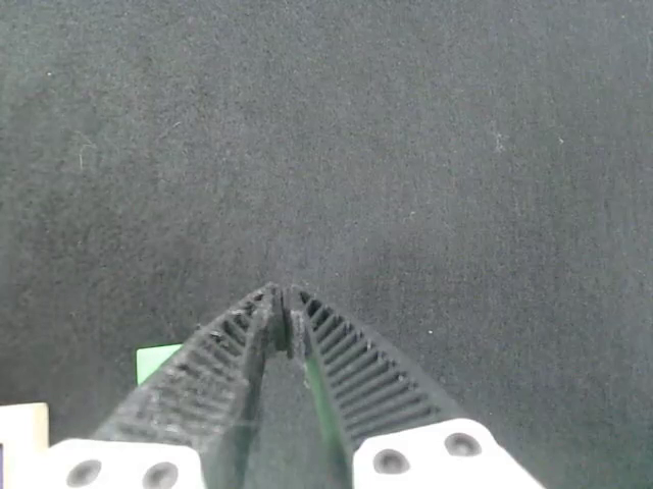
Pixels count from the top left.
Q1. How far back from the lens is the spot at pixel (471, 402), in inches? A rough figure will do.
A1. 7

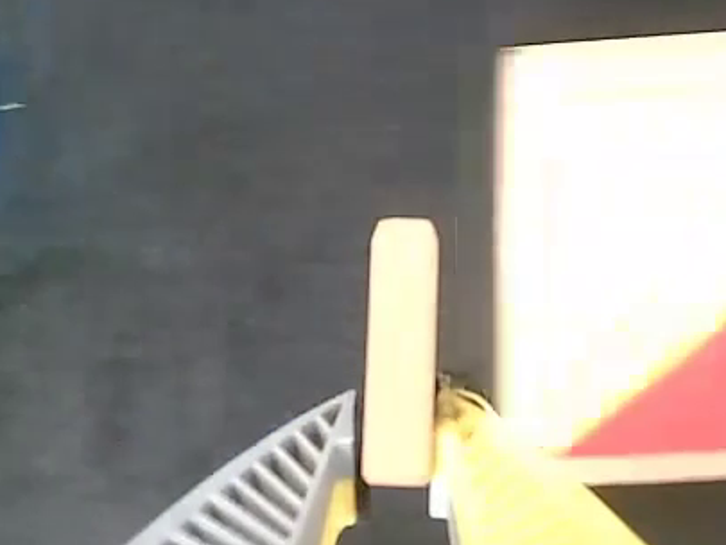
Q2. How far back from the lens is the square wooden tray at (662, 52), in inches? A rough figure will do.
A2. 7

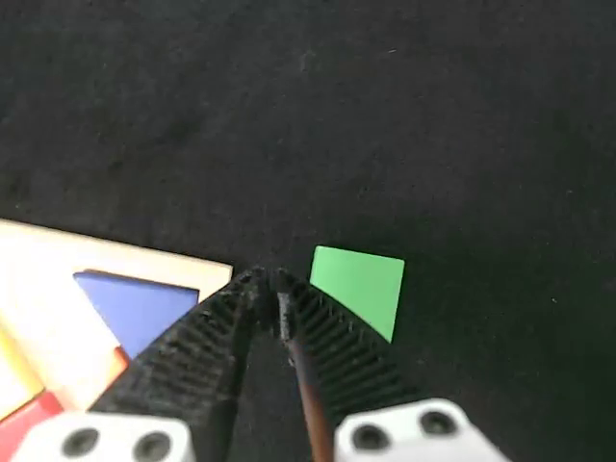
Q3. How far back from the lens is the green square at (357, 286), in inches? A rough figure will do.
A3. 7

